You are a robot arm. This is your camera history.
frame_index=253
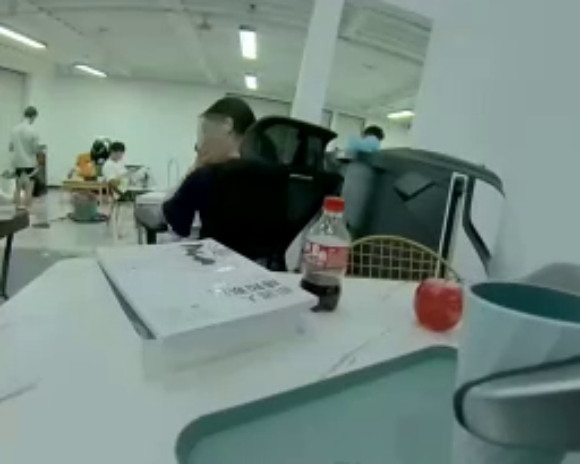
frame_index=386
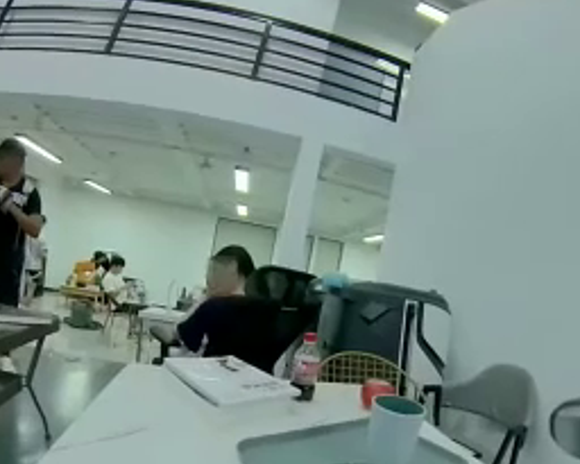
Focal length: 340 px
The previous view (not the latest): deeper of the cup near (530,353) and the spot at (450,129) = The spot at (450,129).
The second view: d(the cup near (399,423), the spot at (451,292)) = 175.7 cm.
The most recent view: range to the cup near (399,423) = 39.2 cm.
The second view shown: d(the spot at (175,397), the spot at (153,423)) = 13.3 cm.
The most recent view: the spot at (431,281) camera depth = 218.7 cm.
